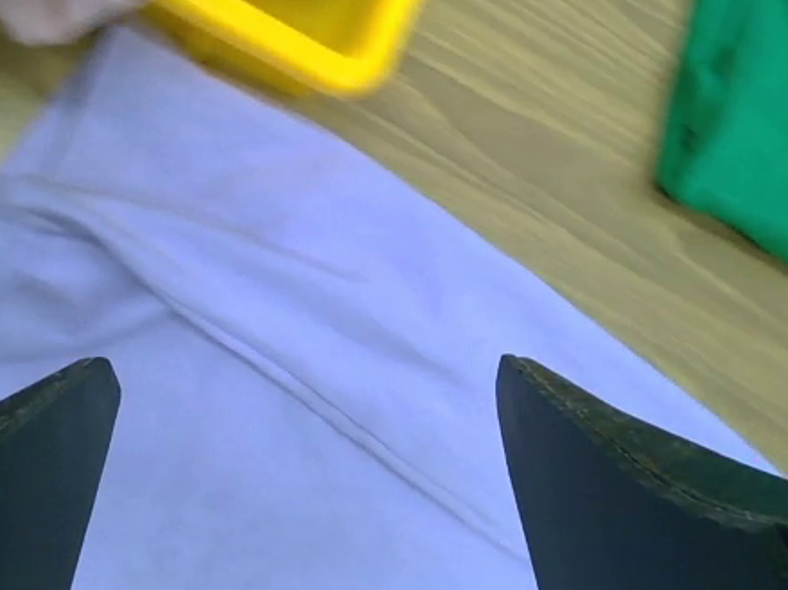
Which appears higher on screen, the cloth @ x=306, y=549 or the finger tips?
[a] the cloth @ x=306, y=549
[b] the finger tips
b
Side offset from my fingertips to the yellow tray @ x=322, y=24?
0.002 meters right
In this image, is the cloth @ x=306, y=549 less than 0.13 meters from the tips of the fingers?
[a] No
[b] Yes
a
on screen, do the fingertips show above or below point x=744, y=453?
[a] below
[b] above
b
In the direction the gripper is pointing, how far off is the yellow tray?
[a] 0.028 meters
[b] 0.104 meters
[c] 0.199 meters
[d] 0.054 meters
c
